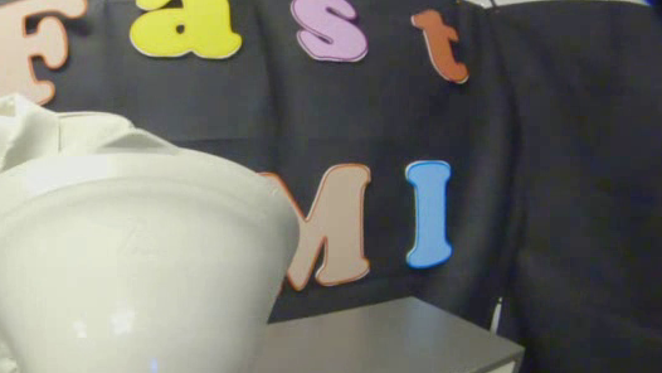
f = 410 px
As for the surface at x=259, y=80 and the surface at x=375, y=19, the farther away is the surface at x=375, y=19.
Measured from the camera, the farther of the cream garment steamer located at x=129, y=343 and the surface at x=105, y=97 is the surface at x=105, y=97.
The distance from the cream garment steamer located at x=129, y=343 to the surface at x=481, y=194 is 118.0 centimetres.
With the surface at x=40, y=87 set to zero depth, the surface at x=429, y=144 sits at 44.3 centimetres.
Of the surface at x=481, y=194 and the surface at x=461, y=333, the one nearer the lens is the surface at x=461, y=333.
